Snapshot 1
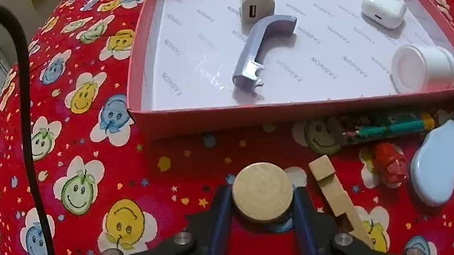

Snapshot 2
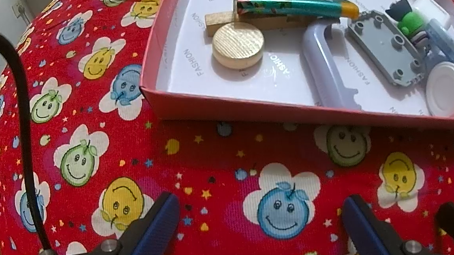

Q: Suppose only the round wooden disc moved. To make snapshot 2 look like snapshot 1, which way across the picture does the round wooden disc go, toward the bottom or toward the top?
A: toward the bottom
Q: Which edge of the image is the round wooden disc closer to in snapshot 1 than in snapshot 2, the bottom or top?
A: bottom
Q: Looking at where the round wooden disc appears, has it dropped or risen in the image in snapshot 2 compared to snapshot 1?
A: risen
